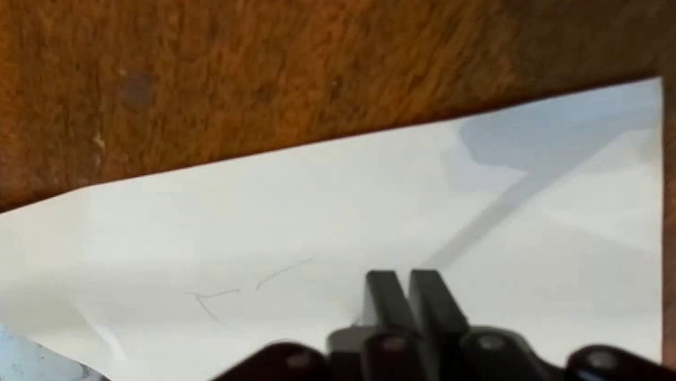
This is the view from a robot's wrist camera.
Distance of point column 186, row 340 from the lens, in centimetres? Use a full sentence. The z-distance from the camera to point column 186, row 340 is 30.6 cm.
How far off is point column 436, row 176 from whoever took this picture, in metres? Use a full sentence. From where the picture was taken, point column 436, row 176 is about 0.202 m away.
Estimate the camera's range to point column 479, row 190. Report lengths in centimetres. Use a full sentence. Looking through the camera, point column 479, row 190 is about 20.5 cm away.
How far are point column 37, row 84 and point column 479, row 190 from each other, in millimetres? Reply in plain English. Straight-line distance, point column 37, row 84 to point column 479, row 190: 132 mm.
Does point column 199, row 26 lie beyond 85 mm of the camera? yes
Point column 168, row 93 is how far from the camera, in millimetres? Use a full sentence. Point column 168, row 93 is at a depth of 184 mm.
